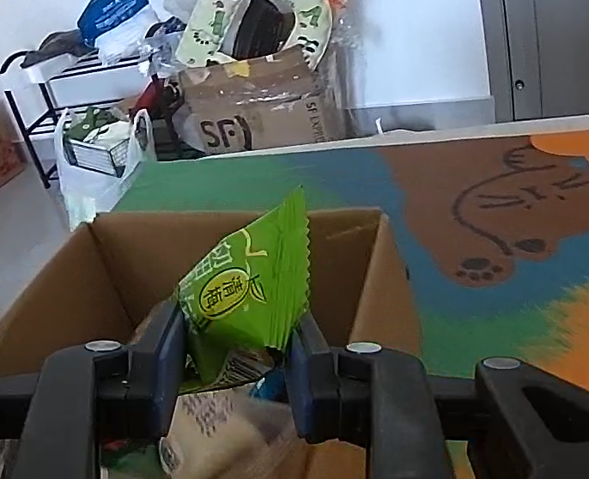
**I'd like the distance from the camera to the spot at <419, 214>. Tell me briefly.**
About 43.6 cm from the camera.

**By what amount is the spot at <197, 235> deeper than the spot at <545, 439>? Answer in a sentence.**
The spot at <197, 235> is farther by 22.4 cm.

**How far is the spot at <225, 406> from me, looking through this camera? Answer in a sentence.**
It's 22.4 cm away.

